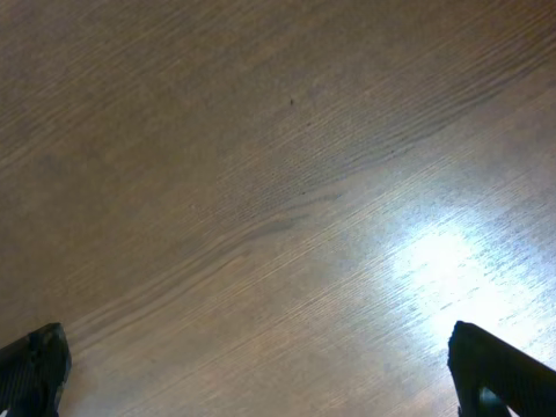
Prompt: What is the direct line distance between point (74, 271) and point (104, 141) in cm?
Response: distance from point (74, 271) to point (104, 141) is roughly 11.8 centimeters

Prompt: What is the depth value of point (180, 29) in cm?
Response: From where the picture was taken, point (180, 29) is about 29.9 centimeters away.

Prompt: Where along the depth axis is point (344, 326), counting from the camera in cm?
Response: The distance between the camera and point (344, 326) comes out to 36.2 centimeters.

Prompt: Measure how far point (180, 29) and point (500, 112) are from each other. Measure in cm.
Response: The Euclidean distance from point (180, 29) to point (500, 112) measures 28.8 centimeters.

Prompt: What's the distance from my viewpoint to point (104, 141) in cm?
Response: In camera coordinates, point (104, 141) has a depth of 30.5 centimeters.

